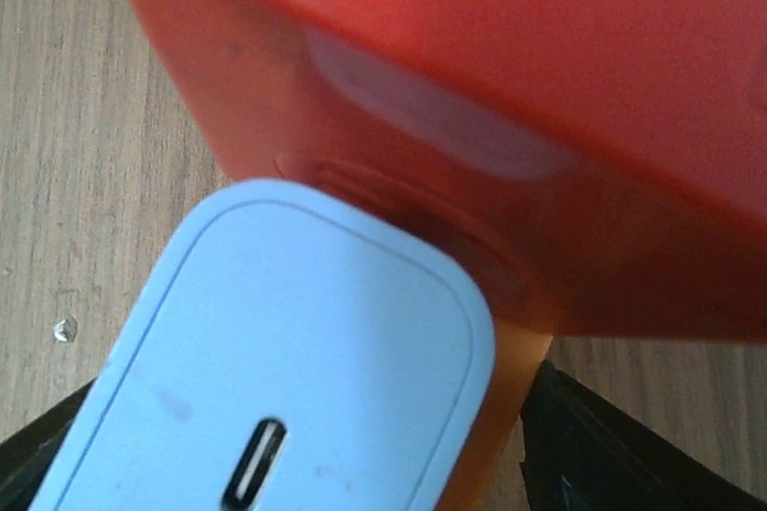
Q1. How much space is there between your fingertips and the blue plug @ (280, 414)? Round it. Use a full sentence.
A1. Distance from the claw tips to the blue plug is estimated at 4 centimeters.

